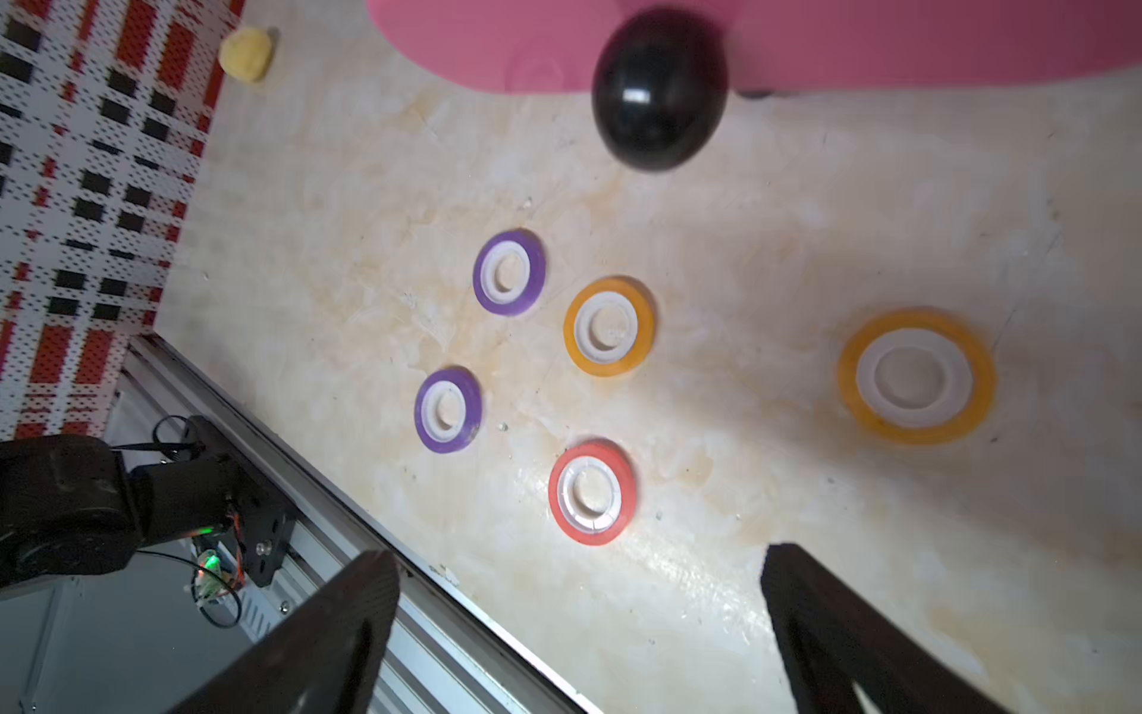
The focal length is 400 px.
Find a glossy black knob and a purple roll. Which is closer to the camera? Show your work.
Glossy black knob: pixel (660, 85), depth ≈ 9.0 cm
Purple roll: pixel (517, 241), depth ≈ 28.2 cm
Compare the depths: 9.0 < 28.2
Closer to the camera: glossy black knob
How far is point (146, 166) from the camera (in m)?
0.49
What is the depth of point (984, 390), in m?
0.17
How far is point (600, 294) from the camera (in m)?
0.25
